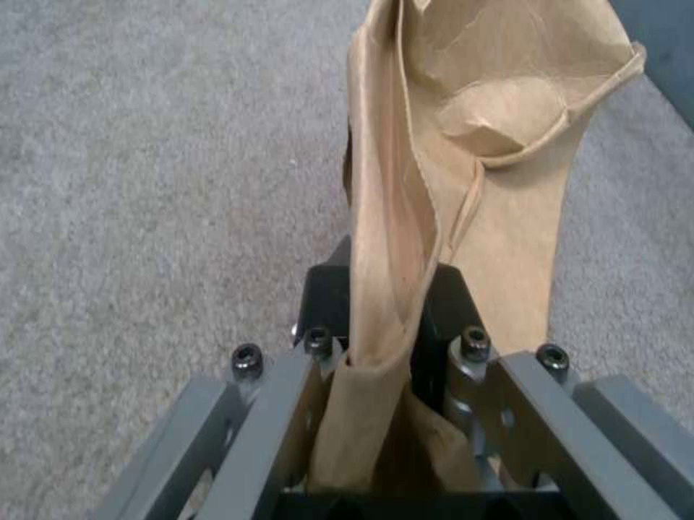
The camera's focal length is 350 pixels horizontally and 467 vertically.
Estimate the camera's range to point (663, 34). Around 30.1 centimetres.
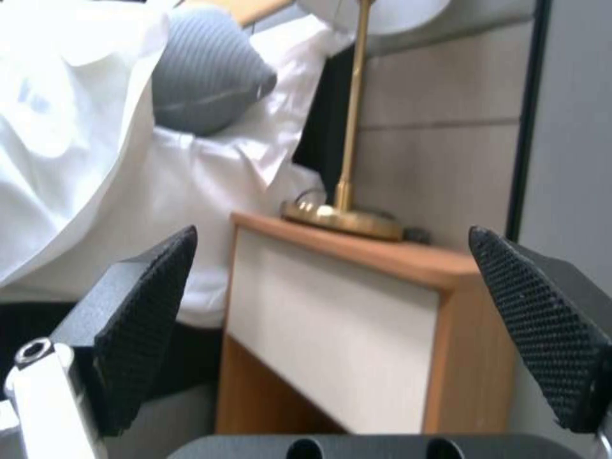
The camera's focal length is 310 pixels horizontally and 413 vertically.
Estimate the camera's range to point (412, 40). Around 63.7 centimetres.
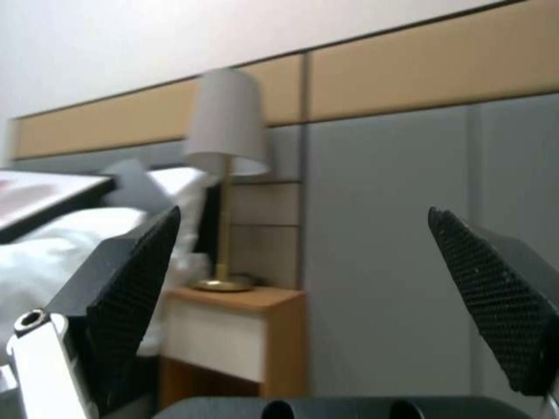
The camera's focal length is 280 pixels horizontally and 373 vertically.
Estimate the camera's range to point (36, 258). Around 45.3 centimetres.
